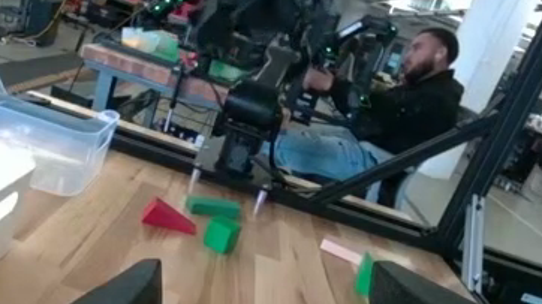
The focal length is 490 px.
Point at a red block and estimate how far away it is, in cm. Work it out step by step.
Position in the image: (159, 216)
Opposite edges: (145, 209), (189, 219)
Apparent size = sqrt((189 - 145)^2 + (219 - 209)^2) = 45 px
Real size: about 5.3 cm
Distance from the camera = focal length * real size / apparent size = 490 * 5.3 / 45 = 57.7 cm
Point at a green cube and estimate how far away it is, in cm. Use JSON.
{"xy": [222, 231], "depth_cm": 55.2}
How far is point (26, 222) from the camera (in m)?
0.47
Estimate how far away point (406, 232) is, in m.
0.78
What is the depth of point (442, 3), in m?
3.92
